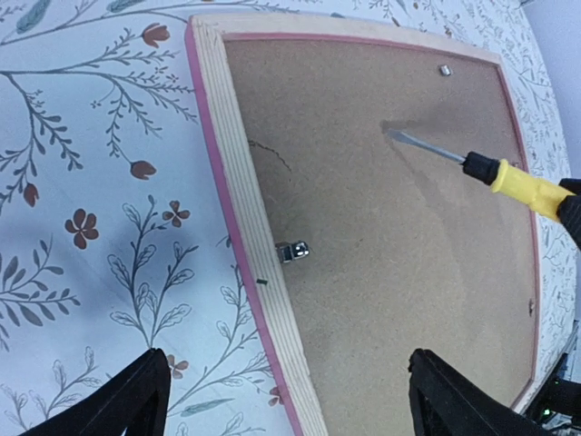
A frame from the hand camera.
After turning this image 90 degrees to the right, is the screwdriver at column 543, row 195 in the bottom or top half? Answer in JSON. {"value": "bottom"}
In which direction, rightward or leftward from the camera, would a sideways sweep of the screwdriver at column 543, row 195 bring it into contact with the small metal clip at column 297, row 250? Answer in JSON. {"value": "leftward"}
